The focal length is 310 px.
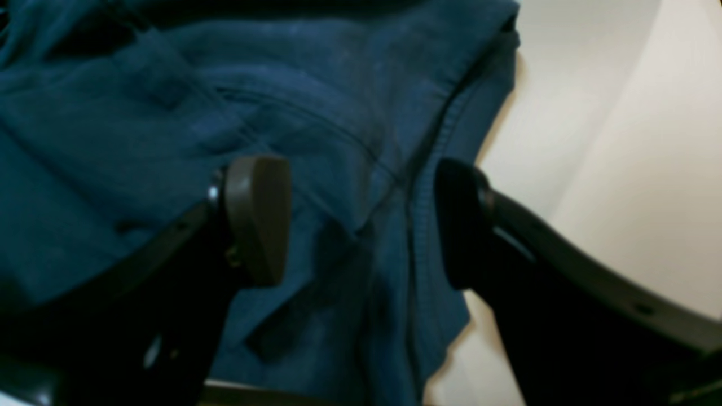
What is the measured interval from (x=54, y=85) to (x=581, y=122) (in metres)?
0.26

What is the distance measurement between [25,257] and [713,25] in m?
0.41

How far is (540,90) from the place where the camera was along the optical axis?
181 mm

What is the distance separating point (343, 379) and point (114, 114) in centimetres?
14.6

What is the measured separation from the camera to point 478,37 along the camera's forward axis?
0.455ft

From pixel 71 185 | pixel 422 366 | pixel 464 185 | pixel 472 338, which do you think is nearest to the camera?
pixel 464 185

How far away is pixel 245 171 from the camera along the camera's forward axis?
0.07 m

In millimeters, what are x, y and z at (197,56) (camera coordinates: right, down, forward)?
(-67, -60, 126)

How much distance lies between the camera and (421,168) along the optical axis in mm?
149

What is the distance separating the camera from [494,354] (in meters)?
0.18

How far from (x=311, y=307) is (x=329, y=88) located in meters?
0.09

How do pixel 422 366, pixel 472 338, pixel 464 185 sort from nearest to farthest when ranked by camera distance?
pixel 464 185, pixel 422 366, pixel 472 338

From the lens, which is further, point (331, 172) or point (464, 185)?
point (331, 172)

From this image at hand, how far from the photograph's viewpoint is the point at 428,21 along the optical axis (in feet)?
0.47

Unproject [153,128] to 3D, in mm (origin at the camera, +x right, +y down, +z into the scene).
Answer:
(-83, -30, 123)

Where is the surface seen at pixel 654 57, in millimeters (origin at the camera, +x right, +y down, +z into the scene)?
(189, -95, 197)

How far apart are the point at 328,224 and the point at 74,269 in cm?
10.7

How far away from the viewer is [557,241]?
69mm

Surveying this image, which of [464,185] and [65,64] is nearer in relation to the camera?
[464,185]

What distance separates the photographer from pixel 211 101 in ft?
0.42

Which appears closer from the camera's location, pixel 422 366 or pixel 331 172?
pixel 331 172

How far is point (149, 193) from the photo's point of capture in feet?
0.39

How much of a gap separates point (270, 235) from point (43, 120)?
10.2 cm
